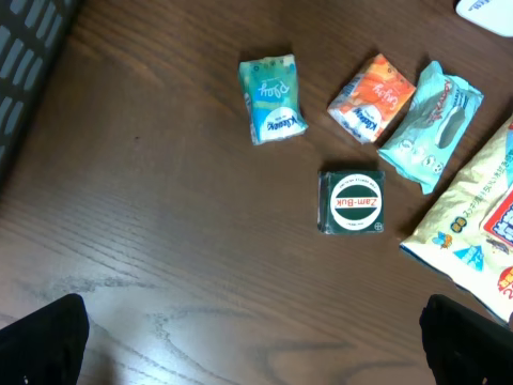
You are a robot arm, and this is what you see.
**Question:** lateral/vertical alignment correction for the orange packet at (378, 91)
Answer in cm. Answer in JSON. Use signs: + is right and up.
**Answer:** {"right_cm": 12.2, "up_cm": 1.4}

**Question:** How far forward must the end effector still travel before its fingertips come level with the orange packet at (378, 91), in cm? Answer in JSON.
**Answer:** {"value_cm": 27.1}

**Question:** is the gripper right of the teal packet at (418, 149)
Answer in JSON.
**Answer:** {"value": false}

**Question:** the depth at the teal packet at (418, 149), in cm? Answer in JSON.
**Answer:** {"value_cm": 34.1}

